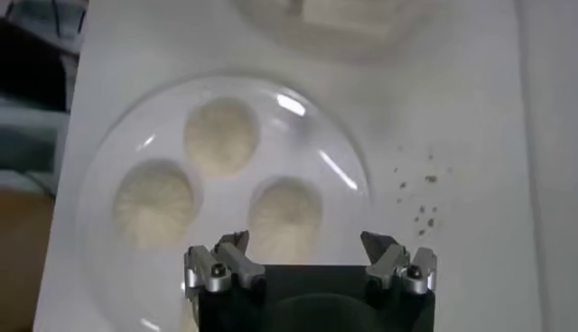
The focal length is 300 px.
Depth comparison of the point at (526, 90) and the plate at (117, 149): the farther is the point at (526, 90).
The depth of the point at (324, 247) is 33.9 cm.
The point at (437, 145) appears at a camera distance of 37.1 cm.
The estimated depth of the point at (179, 231) from the camera is 32.3 cm.
From the lens, the point at (434, 102) is about 37.6 cm away.
In camera coordinates, the point at (364, 37) has a depth of 37.2 cm.
From the point at (437, 145) to the plate at (117, 149) it is 37.2 cm.
The point at (417, 54) is at a depth of 37.9 cm.
